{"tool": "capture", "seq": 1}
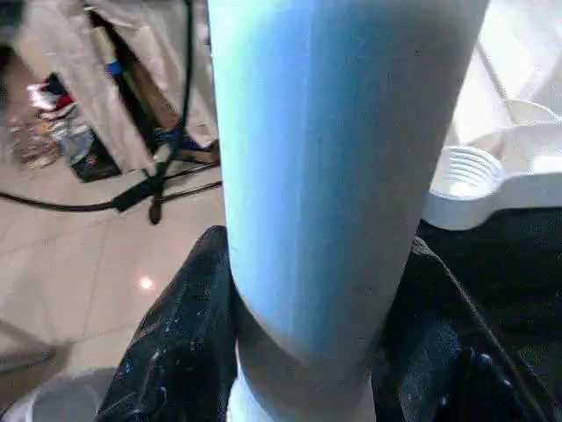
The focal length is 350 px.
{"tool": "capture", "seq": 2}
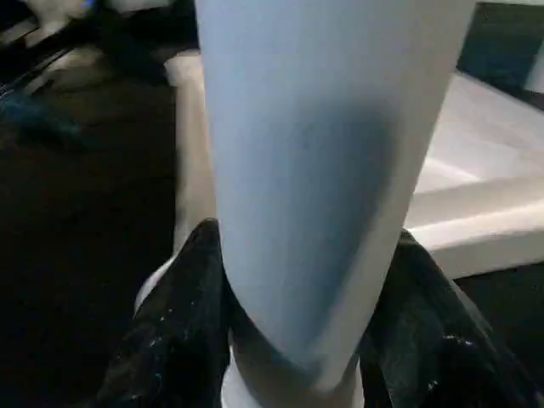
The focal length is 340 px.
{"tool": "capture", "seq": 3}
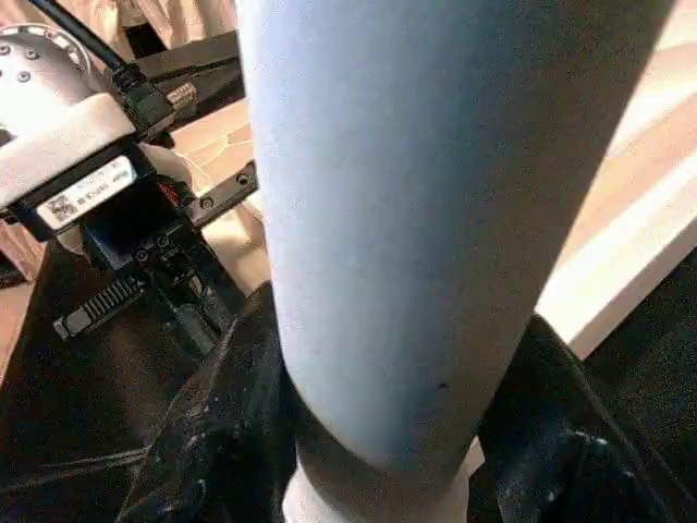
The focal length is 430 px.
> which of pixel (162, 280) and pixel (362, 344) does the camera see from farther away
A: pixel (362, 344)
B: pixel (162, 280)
B
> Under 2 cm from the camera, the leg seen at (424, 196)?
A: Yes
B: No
B
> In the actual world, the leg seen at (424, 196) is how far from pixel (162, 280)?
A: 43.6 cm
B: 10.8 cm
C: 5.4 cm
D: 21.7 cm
D
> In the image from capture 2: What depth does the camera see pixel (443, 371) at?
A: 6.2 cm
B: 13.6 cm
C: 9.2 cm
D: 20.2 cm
A
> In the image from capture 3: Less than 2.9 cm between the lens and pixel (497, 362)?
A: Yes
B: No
B
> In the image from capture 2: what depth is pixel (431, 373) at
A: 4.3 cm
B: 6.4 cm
B
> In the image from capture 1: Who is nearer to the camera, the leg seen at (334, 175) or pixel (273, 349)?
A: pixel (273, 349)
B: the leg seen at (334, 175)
B
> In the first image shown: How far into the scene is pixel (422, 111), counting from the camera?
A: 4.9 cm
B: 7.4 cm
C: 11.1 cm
A
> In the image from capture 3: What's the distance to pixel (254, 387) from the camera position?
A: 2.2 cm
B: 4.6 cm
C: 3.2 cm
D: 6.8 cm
D
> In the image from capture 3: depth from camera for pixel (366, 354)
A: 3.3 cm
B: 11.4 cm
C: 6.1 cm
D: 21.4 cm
C
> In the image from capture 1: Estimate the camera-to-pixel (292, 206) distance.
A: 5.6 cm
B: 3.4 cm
A
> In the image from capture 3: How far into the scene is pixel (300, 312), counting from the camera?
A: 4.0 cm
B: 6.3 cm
B
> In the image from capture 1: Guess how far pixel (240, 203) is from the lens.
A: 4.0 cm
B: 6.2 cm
B
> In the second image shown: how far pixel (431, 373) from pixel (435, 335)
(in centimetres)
0.8 cm
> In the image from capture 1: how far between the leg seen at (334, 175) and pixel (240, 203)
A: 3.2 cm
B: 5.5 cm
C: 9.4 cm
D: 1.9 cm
D
